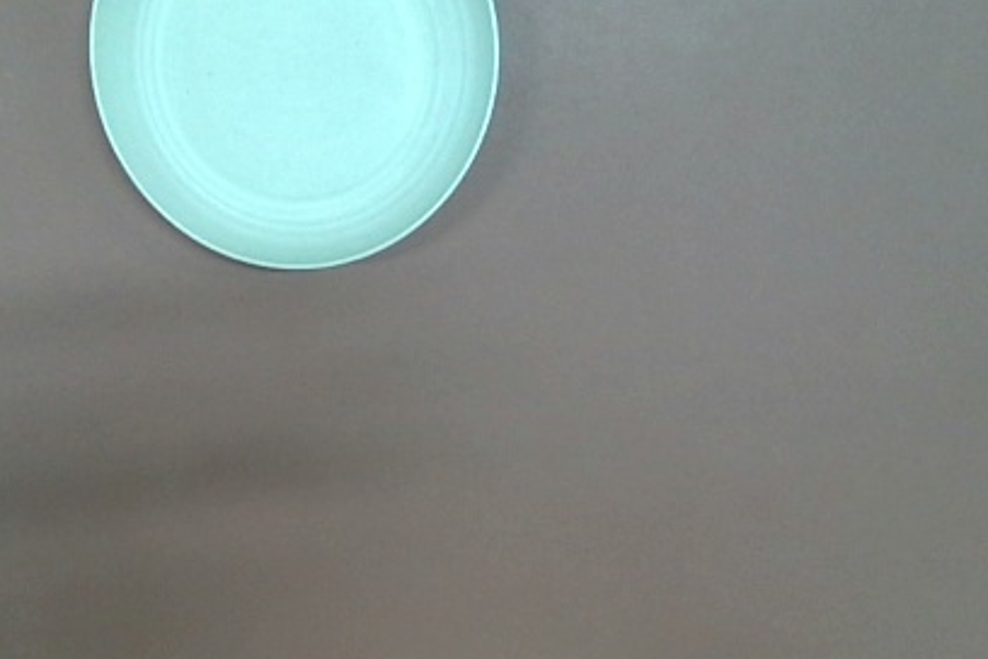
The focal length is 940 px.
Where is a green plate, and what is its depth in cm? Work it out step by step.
Location: (296, 56)
Edges: (88, 66), (500, 66)
Apparent size = 500 − 88 = 412 px
True size ≈ 22.6 cm
Depth = focal length × true size ÷ apparent size = 940 × 22.6 ÷ 412 = 51.6 cm
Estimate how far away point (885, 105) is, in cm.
53.2
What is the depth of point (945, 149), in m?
0.538
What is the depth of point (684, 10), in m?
0.517
